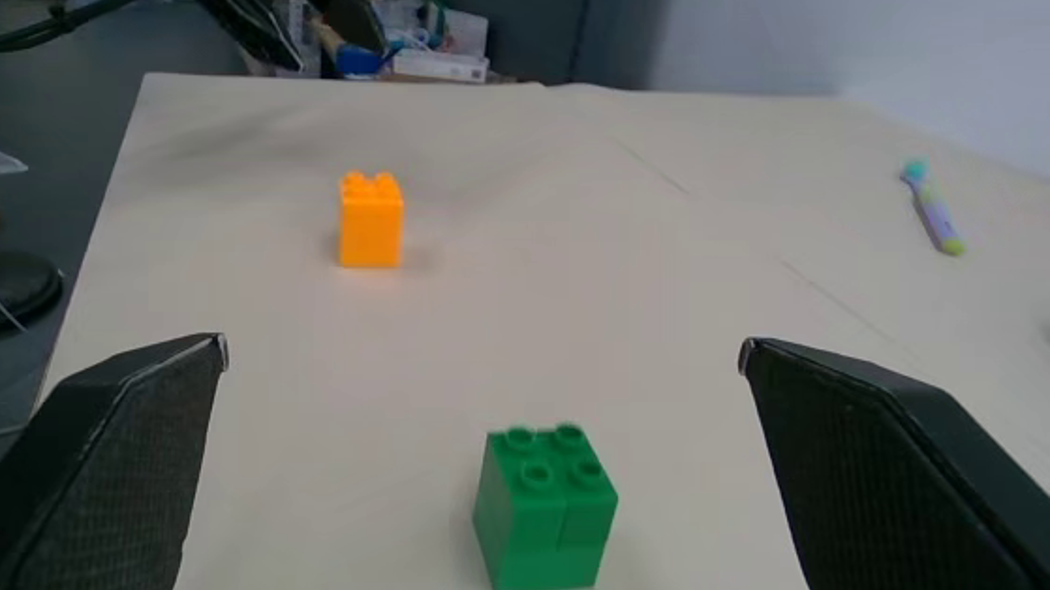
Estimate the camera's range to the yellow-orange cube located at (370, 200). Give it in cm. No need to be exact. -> From where the picture was taken, the yellow-orange cube located at (370, 200) is about 37 cm away.
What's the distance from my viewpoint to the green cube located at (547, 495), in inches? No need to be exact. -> Relative to the camera, the green cube located at (547, 495) sits at a depth of 8 in.
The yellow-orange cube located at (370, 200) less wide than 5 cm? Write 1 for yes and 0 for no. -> 1
